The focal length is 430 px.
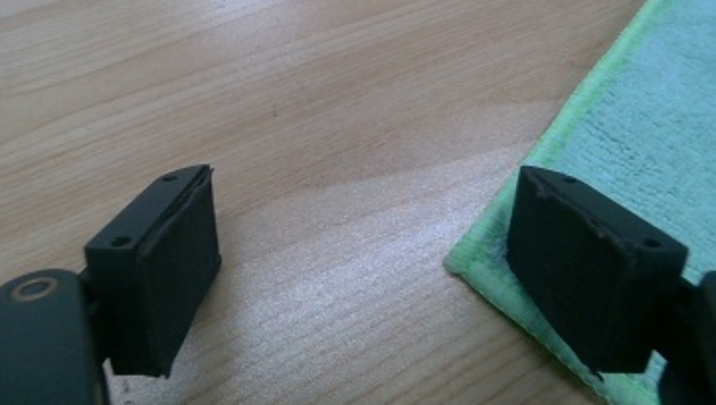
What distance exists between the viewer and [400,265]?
4.09 inches

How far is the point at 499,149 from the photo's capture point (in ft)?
0.395

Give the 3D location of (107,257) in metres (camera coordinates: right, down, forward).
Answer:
(-0.037, 0.008, 0.062)

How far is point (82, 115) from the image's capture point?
11.7 cm

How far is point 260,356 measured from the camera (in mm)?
93

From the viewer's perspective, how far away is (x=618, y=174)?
10.4cm

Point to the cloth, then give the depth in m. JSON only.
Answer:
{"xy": [647, 133], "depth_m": 0.124}

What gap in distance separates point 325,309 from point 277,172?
1.50 inches

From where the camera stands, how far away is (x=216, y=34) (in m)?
0.133

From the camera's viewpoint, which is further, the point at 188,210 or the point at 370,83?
the point at 370,83

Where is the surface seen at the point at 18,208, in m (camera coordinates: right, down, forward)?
(-0.086, 0.001, 0.104)

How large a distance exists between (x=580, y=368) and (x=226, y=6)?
0.467 ft

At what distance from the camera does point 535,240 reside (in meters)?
0.084

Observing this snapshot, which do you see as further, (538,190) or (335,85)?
(335,85)

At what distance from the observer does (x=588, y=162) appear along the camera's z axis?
0.342 feet

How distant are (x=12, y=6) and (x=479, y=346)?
0.173 metres

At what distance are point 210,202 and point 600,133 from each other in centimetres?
9.6

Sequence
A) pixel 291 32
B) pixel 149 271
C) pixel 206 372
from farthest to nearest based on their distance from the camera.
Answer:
pixel 291 32 > pixel 206 372 > pixel 149 271
